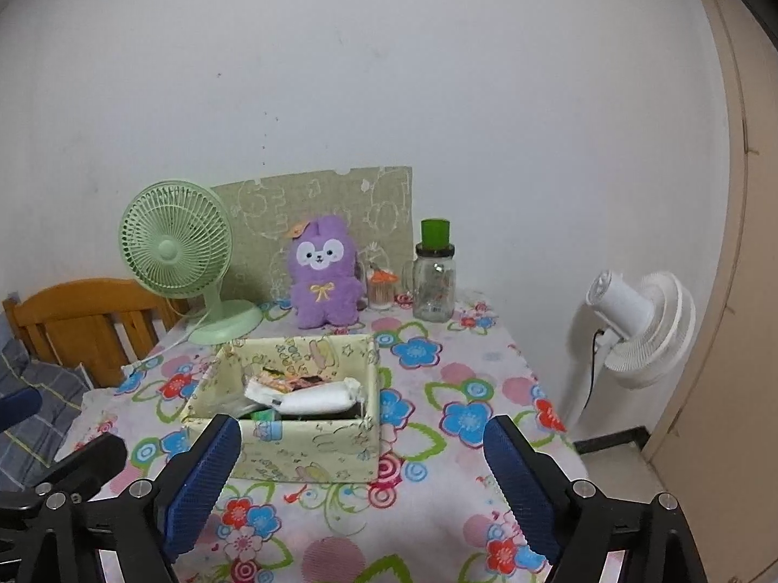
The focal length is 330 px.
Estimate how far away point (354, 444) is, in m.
0.29
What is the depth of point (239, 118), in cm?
56.4
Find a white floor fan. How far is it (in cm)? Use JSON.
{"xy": [635, 325], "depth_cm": 54.6}
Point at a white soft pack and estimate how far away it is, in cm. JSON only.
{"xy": [318, 399], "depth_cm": 32.1}
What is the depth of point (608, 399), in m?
0.93
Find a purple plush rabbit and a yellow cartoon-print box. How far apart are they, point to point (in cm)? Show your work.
Purple plush rabbit: at (323, 282), depth ≈ 61.1 cm
Yellow cartoon-print box: at (310, 458), depth ≈ 30.4 cm
Gap across the image ≈ 21.1 cm
Depth gap = 61.1 - 30.4 = 30.7 cm
Distance = √(gap across the image² + depth gap²) = √(21.1² + 30.7²) = 37.3 cm
